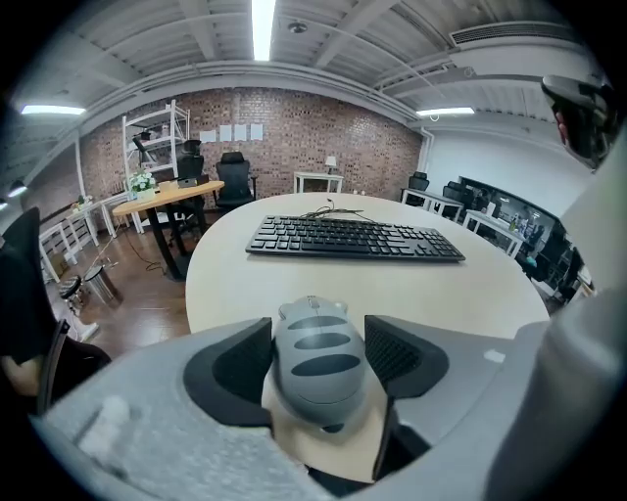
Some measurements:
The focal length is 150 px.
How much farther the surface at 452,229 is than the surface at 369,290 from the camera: 0.30 m.
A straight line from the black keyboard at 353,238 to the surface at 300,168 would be 2.99 m long.
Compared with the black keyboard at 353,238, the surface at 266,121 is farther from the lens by 1.85 m.
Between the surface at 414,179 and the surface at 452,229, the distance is 3.58 m.
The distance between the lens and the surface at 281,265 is 0.22 m.
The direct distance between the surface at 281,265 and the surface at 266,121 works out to 3.09 m.
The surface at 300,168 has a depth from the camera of 2.78 m.
